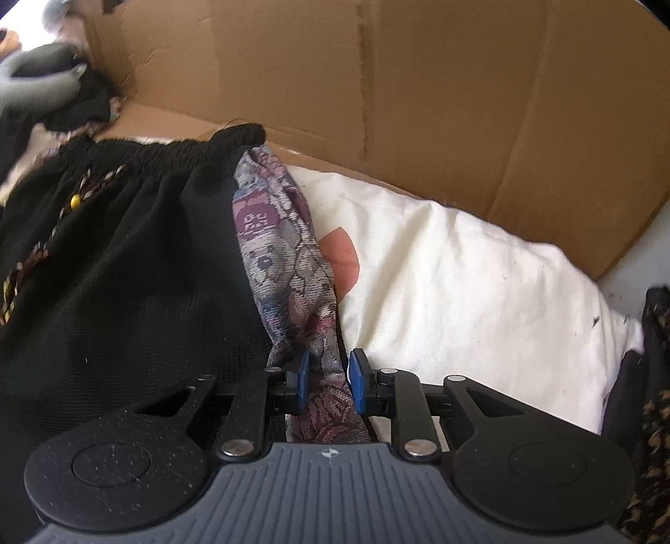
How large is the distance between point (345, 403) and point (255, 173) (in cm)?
14.7

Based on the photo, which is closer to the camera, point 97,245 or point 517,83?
point 517,83

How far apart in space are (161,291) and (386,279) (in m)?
0.134

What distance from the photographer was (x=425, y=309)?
0.168 metres

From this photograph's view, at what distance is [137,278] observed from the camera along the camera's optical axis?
0.163m

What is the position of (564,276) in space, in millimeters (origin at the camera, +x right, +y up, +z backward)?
(144, 2, -152)

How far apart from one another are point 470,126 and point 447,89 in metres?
0.029

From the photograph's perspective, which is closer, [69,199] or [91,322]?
[91,322]

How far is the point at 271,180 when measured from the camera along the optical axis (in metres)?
0.184

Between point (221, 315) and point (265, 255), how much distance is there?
4.4 centimetres

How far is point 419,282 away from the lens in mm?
179

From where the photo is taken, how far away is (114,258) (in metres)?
0.163

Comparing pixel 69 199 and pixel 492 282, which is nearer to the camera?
pixel 492 282

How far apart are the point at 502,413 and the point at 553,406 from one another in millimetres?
98

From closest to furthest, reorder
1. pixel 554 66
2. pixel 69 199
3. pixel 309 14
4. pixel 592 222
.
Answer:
pixel 554 66, pixel 592 222, pixel 309 14, pixel 69 199

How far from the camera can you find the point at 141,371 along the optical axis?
140 mm

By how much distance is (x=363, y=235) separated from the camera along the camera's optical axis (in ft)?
0.659

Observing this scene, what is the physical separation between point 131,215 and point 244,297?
0.114 m

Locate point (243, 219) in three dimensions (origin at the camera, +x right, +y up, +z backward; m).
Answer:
(-0.048, 0.034, -0.169)

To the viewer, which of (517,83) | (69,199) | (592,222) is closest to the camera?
(517,83)

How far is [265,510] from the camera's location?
1.54 inches

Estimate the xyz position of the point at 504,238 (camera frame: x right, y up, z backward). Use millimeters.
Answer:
(114, 27, -181)

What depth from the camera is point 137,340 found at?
147 millimetres
